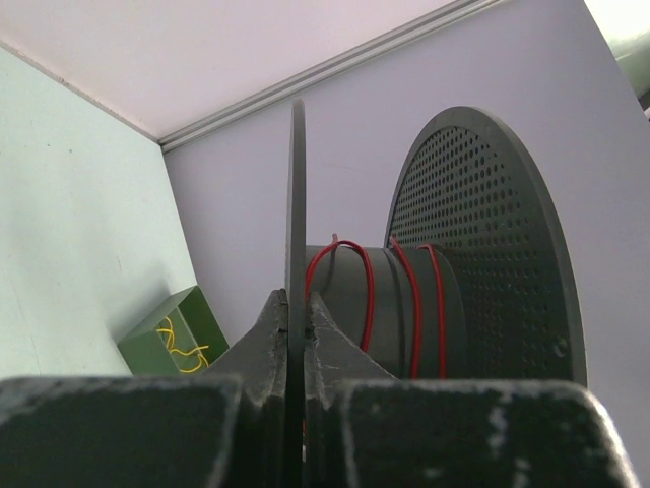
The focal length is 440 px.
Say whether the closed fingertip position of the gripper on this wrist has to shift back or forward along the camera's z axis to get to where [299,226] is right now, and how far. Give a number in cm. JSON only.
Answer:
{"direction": "back", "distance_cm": 3.3}

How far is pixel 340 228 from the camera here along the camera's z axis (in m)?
0.925

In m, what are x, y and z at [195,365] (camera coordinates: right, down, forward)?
(-0.235, 0.219, 0.776)

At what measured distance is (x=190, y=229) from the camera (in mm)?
993

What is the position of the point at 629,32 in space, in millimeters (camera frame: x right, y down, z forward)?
(1195, -835, 1770)

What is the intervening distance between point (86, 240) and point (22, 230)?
11.0 centimetres

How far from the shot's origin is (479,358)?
0.147 meters

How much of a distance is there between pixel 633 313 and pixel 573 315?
2.830ft

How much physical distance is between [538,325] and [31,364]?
523 mm

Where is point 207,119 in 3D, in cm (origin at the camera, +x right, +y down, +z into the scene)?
(-27.3, -28.8, 99.6)

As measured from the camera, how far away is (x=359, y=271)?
171 millimetres

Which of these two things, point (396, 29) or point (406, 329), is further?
point (396, 29)

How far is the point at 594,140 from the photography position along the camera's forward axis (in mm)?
859

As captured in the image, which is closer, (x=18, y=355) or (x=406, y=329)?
(x=406, y=329)

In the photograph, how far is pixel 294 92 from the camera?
0.981m

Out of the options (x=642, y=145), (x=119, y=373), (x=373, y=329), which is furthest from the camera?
(x=642, y=145)

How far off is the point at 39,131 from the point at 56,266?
0.692 feet

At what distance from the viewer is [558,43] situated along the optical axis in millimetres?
892

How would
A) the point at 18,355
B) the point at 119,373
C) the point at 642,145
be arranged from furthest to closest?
the point at 642,145 → the point at 119,373 → the point at 18,355

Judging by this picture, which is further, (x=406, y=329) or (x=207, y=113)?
(x=207, y=113)

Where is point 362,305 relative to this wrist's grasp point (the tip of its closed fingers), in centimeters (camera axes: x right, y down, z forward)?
(2.3, 0.4, 1.5)

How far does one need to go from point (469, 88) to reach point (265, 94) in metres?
0.437

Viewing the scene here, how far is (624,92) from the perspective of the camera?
86.0cm

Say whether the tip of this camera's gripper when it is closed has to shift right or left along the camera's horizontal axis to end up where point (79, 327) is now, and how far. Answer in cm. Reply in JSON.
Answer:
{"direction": "left", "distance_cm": 31.1}

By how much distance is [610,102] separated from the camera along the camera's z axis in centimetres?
86.2

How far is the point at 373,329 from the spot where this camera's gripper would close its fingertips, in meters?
0.032

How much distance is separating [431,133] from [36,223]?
1.774ft
